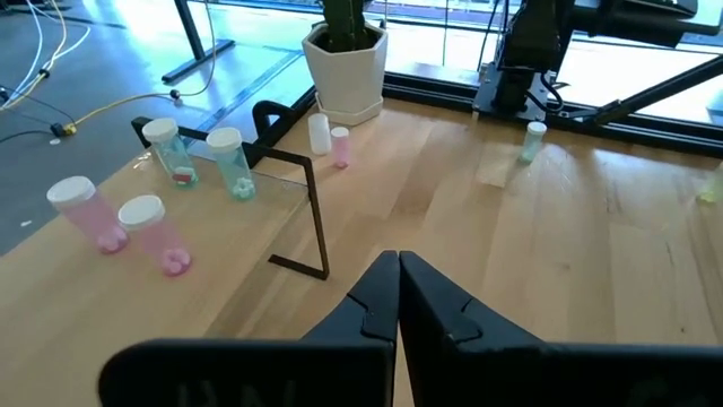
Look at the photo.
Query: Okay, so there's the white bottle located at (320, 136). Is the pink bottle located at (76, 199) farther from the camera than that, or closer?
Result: Closer.
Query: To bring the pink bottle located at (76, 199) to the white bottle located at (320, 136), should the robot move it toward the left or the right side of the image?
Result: Right.
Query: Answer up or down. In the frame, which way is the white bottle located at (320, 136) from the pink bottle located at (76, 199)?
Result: Up.
